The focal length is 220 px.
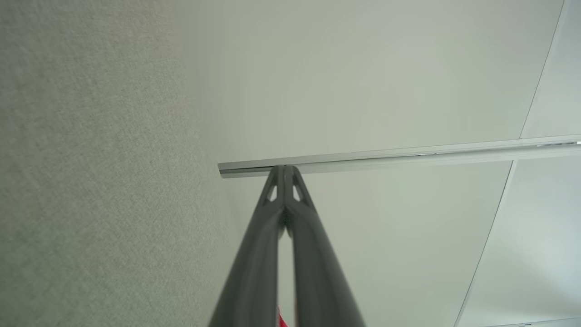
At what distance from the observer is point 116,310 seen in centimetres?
17.3

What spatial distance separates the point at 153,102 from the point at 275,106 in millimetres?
447

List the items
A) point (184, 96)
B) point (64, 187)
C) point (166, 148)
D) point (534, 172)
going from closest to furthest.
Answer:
1. point (64, 187)
2. point (166, 148)
3. point (184, 96)
4. point (534, 172)

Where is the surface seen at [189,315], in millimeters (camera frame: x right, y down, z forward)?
(-126, 197, 270)

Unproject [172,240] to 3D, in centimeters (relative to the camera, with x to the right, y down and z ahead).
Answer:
(-13.6, 9.6, 25.4)

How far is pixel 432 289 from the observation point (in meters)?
0.953

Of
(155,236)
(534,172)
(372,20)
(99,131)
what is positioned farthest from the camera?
(534,172)

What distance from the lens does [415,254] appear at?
0.874 metres

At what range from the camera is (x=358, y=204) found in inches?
31.23

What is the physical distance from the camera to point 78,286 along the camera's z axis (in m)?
0.146

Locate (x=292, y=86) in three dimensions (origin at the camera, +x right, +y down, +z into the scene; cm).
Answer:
(0.7, -20.7, 64.0)

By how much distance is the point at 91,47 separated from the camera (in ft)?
0.559

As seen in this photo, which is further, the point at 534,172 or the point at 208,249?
the point at 534,172

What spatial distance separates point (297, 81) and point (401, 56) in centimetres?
29.4

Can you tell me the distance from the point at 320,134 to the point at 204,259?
0.489 meters

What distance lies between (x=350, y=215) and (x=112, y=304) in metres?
0.745

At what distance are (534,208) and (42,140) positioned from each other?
1215mm

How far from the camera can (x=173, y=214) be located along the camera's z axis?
0.852 feet

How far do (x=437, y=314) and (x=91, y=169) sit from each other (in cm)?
141.4

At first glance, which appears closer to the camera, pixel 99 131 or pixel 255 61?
pixel 99 131

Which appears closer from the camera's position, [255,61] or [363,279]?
[255,61]

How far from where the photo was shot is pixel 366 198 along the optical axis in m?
0.782

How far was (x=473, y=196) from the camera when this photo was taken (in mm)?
747
